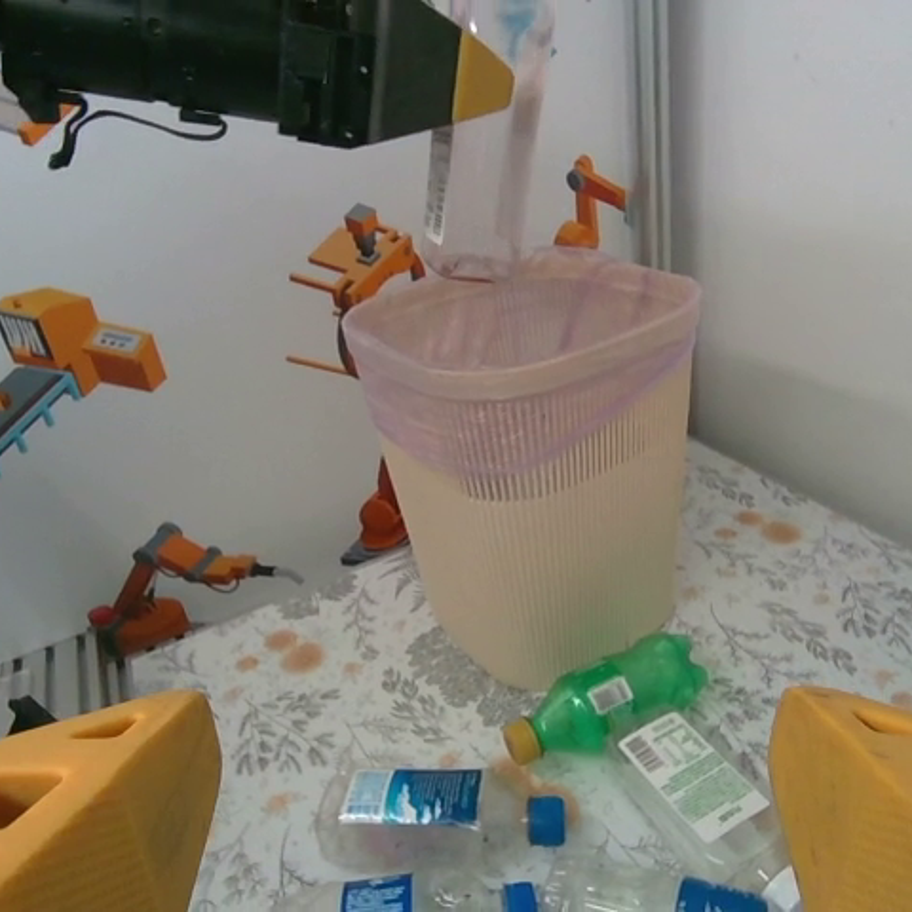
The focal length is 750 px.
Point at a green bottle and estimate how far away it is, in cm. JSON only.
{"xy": [629, 684], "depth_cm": 55.1}
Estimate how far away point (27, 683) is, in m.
0.720
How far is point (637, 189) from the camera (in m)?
0.894
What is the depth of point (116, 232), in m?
0.656
